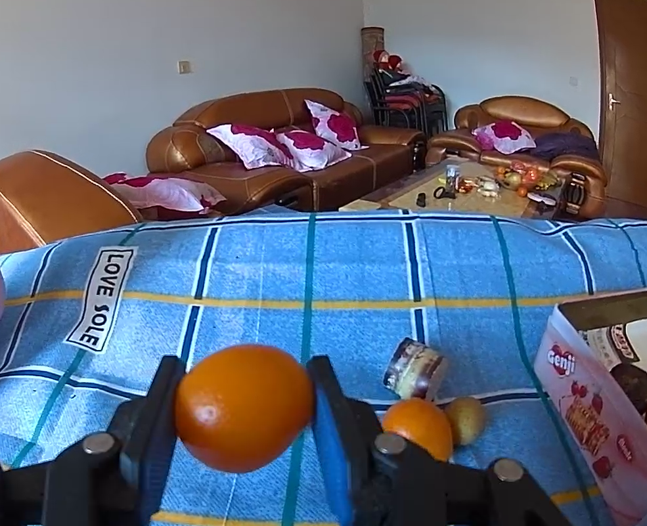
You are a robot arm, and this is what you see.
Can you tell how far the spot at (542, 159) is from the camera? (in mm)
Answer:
2772 millimeters
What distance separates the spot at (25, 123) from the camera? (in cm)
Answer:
156.0 centimeters
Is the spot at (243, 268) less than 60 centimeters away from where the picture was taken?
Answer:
yes
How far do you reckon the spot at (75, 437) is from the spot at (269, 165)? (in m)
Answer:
2.012 meters
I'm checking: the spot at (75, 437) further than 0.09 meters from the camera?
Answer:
yes
